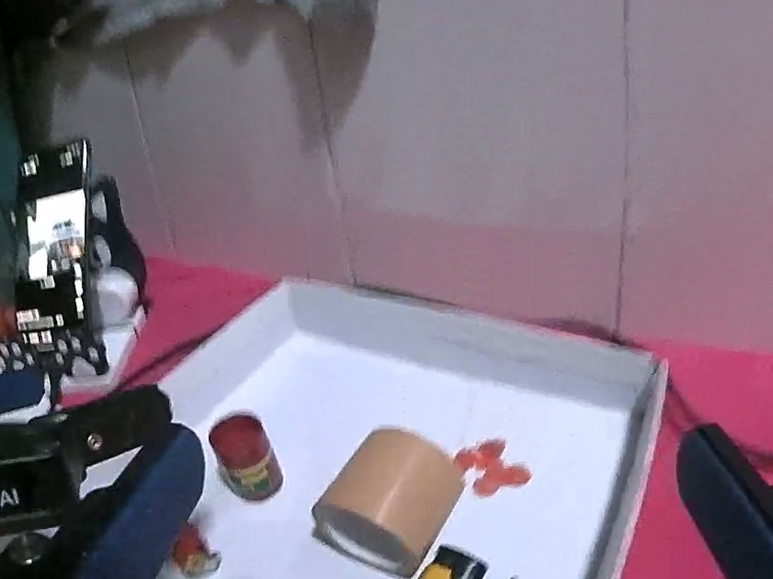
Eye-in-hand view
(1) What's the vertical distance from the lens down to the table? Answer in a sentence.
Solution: It's 23.5 cm up.
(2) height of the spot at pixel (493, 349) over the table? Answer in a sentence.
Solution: It's 2.3 cm up.
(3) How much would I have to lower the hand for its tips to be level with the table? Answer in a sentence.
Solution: The tips are 13.7 cm up.
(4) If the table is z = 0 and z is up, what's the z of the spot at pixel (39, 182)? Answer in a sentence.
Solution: It's 13.2 cm up.
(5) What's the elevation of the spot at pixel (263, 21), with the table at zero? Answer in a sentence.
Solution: It's 20.7 cm up.
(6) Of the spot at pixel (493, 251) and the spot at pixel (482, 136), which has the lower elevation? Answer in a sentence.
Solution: It's the spot at pixel (493, 251).
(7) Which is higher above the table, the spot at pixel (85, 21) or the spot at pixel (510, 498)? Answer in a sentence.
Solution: The spot at pixel (85, 21) is higher.
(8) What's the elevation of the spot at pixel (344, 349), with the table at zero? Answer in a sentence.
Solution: It's 0.0 cm up.
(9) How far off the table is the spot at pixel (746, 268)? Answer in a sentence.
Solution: Its height is 5.6 cm.
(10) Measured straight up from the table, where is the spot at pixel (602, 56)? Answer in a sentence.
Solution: It's 17.6 cm up.
